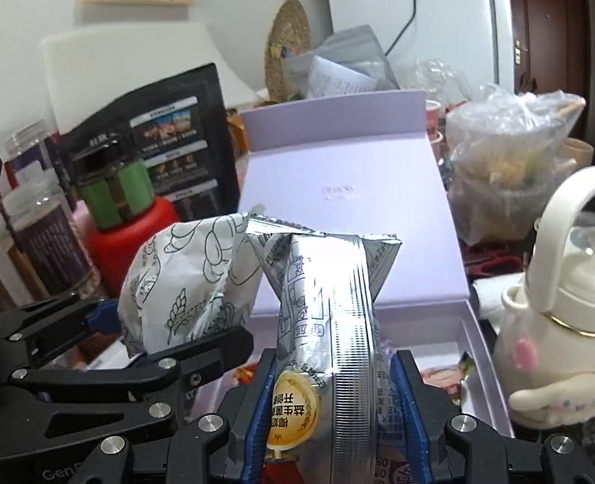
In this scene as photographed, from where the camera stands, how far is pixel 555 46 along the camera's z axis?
226.4 centimetres

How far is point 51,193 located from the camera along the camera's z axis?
0.766 ft

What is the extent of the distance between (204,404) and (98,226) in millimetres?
194

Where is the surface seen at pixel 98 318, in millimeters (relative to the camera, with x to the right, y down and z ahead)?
(-110, 39, 159)

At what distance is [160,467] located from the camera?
6.2cm

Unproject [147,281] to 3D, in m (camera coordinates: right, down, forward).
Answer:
(-0.067, 0.016, 0.139)

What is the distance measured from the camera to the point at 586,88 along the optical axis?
2274mm

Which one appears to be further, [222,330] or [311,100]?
[311,100]

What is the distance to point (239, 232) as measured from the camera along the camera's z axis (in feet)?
0.47

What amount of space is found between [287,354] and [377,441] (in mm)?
37

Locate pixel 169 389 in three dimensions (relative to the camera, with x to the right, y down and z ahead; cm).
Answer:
(-4.6, 5.0, 10.5)

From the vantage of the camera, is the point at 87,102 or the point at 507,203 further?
the point at 87,102

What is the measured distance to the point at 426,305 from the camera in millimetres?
268

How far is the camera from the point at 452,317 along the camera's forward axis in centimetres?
27.0

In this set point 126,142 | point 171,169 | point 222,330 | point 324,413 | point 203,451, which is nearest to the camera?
point 203,451

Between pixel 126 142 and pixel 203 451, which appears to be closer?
pixel 203 451

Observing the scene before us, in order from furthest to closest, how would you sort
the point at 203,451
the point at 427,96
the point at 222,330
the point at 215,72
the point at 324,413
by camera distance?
the point at 427,96 > the point at 215,72 > the point at 222,330 > the point at 324,413 > the point at 203,451

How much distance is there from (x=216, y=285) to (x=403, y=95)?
1.075 feet

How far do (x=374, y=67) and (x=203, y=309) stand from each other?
47.2cm

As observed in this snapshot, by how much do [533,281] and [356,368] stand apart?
13.4 centimetres

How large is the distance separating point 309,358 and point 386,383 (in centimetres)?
2.4

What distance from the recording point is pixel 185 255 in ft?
0.46

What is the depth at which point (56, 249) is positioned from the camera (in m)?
0.24
